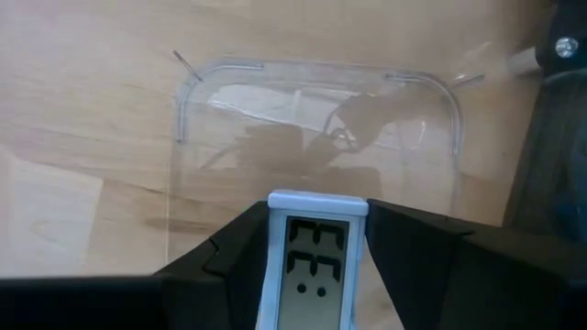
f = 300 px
the depth at point 326,57? I need it in cm. Digits only.
14.9
From the viewpoint of this shot, is point 321,21 under 33 cm away? Yes or no?
yes
Estimate how far from the lens point 276,109 is. I need it in cm. Digits only.
14.8
From the camera's point of view, is point 543,31 more than 8.6 cm away? Yes or no?
yes
